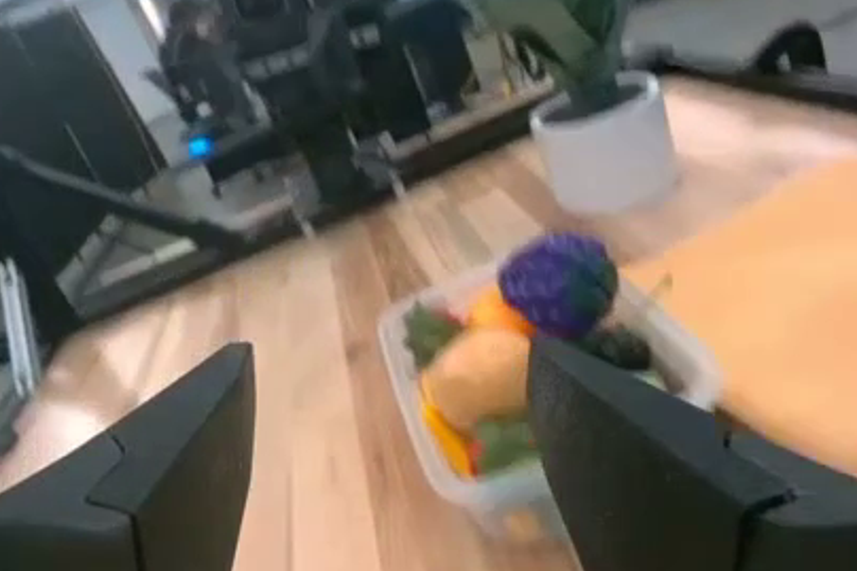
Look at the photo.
[request] teleop check: sideways distance from claw to the orange cloth at [836, 293], in centimetres? Digits only. Positive means right.
[reply] 20.9
[request] How far is the orange cloth at [836, 293] beyond where the jaws currently end, along the gripper axis, in centimetres? Digits only.
[reply] 17.4
